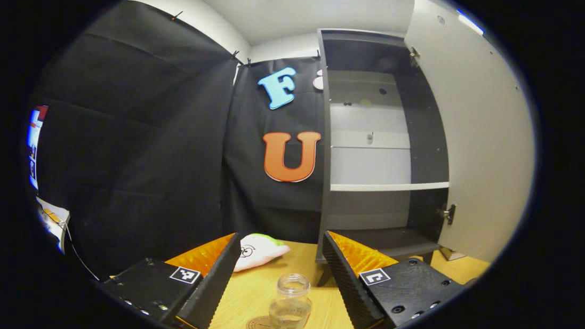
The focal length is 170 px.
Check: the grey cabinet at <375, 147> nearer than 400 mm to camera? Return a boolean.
False
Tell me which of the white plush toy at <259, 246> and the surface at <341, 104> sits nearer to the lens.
The white plush toy at <259, 246>.
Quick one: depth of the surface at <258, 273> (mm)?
456 mm.
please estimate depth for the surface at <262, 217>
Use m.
0.880 m.
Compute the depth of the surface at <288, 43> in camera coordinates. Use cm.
135.4 cm.
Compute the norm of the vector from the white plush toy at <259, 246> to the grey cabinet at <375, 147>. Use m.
0.606 m.
